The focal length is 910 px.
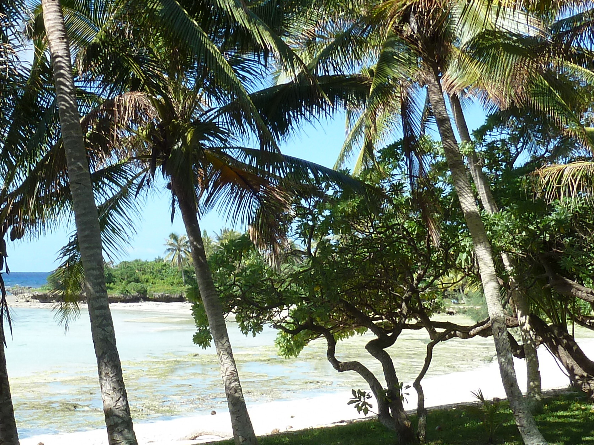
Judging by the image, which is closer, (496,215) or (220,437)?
(496,215)

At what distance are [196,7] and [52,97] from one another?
2.03 m

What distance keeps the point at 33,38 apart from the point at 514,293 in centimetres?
845

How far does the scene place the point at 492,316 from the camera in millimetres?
11051

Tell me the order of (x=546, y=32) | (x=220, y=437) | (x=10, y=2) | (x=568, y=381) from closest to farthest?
(x=10, y=2)
(x=546, y=32)
(x=220, y=437)
(x=568, y=381)

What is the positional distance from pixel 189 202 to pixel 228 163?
77 cm

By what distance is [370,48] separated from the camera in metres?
11.9

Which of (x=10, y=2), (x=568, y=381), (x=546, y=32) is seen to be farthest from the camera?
(x=568, y=381)

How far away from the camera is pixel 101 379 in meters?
8.77

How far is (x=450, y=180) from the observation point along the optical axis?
1432cm

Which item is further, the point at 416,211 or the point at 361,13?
the point at 416,211

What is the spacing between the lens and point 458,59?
1112 centimetres

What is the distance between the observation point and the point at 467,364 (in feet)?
108

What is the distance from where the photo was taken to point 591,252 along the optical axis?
14.8m

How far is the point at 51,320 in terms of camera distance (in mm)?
72058

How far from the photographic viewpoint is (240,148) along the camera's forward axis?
11.7m

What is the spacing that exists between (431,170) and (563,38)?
8.86 ft

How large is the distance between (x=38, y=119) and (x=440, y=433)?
7.52 meters

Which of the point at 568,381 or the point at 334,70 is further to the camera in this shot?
the point at 568,381

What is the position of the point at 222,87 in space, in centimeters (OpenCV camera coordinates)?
(-89, -158, 1075)

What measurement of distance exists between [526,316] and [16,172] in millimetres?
9177

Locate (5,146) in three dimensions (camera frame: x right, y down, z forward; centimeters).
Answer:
(-331, -87, 1008)

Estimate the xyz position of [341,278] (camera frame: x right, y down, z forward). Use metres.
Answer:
(0.61, 0.79, 13.03)
